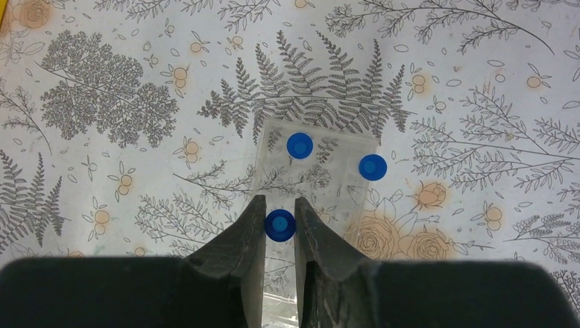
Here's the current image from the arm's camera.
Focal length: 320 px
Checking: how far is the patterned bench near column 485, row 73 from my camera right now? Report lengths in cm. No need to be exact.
23 cm

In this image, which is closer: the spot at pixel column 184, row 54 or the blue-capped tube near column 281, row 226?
the blue-capped tube near column 281, row 226

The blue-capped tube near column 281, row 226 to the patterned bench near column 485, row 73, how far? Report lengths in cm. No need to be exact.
20 cm

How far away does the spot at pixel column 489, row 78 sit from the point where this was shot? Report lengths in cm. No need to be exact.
23 cm

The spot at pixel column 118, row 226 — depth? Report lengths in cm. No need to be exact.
26 cm

